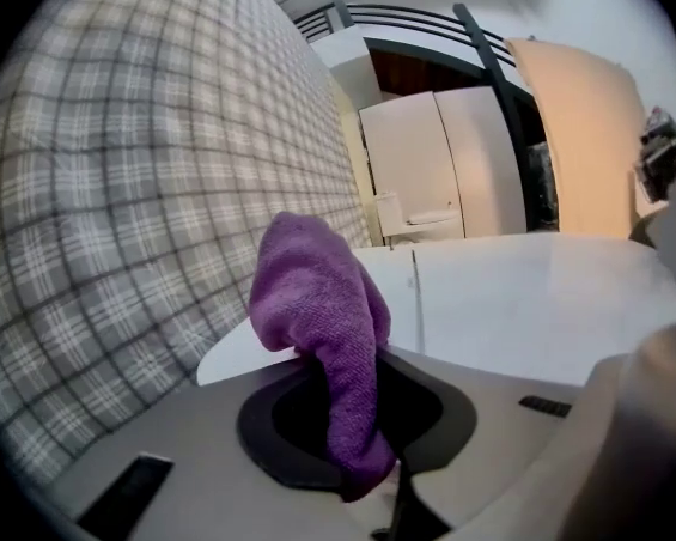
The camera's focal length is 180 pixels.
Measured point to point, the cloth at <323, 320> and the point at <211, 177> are 13.6 inches apart.
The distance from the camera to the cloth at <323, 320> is 3.4 inches.
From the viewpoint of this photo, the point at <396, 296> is 7.5 inches away.
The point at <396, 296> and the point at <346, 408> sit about 5.2 inches from each other.
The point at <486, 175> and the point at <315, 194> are 75.2 inches apart.
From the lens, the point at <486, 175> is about 54.4 inches away.
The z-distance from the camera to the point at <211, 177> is 10.6 inches.
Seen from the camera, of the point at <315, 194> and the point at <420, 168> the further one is the point at <420, 168>.
